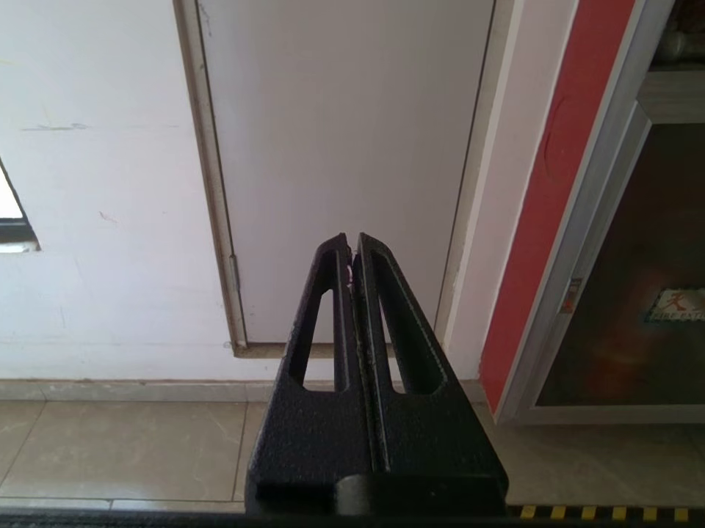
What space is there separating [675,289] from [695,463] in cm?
63.5

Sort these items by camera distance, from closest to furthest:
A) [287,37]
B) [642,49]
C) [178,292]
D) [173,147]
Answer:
1. [642,49]
2. [287,37]
3. [173,147]
4. [178,292]

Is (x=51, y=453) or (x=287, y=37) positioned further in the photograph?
(x=51, y=453)

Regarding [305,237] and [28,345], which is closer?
[305,237]

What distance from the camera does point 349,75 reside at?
2.968 ft

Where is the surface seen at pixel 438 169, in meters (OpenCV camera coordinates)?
(0.180, -0.199, 1.033)

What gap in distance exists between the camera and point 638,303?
978 millimetres

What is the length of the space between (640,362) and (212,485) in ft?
3.484

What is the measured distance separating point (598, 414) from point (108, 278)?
48.88 inches

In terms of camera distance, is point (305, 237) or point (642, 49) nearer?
point (642, 49)

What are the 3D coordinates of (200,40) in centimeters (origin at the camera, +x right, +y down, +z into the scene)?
(-27.7, -40.8, 85.0)

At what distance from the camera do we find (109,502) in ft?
3.771

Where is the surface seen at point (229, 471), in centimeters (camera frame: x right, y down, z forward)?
(-32.9, 55.7, 123.5)

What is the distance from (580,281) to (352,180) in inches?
19.25

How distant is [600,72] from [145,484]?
1.346 metres

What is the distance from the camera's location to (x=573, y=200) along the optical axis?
83.2 cm

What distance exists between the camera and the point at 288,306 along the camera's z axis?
1.251m

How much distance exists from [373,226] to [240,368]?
0.592 metres

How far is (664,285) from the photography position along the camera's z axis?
951mm

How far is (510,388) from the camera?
3.676 feet

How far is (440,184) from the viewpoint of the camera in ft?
3.452

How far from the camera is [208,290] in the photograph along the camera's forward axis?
1171 millimetres

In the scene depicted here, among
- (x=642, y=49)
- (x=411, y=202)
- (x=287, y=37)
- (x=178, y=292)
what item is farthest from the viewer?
(x=178, y=292)
